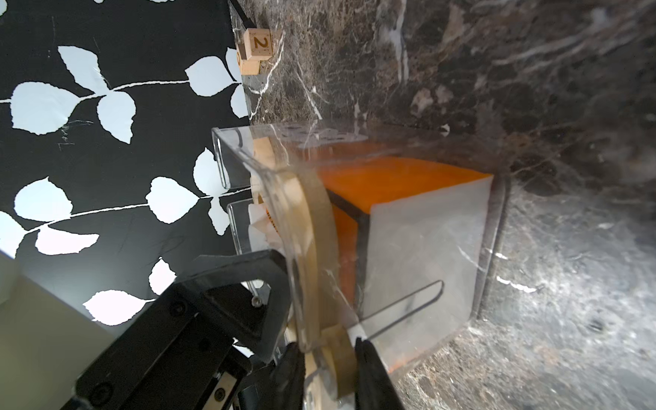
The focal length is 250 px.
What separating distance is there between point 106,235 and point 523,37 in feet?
2.30

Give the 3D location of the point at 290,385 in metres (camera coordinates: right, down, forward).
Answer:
(-0.010, 0.047, 0.070)

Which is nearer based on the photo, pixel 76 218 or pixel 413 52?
pixel 413 52

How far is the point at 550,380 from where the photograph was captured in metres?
0.12

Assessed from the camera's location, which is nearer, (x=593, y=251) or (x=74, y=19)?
(x=593, y=251)

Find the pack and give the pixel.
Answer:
[398, 185]

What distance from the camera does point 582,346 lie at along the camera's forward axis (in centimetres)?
10.5

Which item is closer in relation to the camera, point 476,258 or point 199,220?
point 476,258

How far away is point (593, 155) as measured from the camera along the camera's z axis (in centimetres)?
9.0

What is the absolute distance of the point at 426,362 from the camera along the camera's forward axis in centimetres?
19.6

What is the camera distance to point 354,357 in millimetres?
84

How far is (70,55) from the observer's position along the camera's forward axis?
0.45m

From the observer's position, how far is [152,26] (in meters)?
0.50

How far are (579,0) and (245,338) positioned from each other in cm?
18.9

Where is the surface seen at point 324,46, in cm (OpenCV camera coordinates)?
(-0.3, -13.4, 22.8)

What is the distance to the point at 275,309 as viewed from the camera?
111 millimetres

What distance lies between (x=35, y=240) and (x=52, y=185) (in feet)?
0.35

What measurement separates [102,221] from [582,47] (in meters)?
0.71
